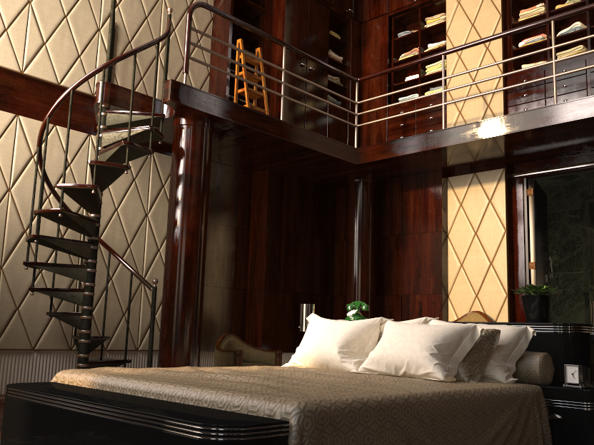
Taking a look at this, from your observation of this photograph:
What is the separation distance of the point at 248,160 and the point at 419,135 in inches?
64.3

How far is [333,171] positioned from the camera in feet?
21.1

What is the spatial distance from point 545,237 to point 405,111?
1943mm

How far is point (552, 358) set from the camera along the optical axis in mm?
3139

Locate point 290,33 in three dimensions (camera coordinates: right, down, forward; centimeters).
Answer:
(-6, -195, 655)

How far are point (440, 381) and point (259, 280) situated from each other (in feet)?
12.2

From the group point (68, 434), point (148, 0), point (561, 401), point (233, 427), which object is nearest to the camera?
point (233, 427)

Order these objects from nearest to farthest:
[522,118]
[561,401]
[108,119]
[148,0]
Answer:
[561,401] → [108,119] → [522,118] → [148,0]

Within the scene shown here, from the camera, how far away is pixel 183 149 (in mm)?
4859

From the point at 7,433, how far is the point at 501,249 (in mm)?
4550

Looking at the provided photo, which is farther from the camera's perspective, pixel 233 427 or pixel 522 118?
pixel 522 118

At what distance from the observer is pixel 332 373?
9.33 ft

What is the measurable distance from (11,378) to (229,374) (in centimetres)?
287

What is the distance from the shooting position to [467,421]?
2338 millimetres

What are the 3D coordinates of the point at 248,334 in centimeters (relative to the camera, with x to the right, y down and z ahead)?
(-48, 111, 625)

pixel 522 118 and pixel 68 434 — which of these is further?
pixel 522 118

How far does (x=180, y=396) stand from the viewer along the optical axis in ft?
6.82

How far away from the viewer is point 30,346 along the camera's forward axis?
471 cm

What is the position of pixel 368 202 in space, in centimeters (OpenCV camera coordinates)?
(73, -20, 642)

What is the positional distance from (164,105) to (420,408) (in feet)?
11.8

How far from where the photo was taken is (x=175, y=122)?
494cm

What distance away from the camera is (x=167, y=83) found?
4.64m
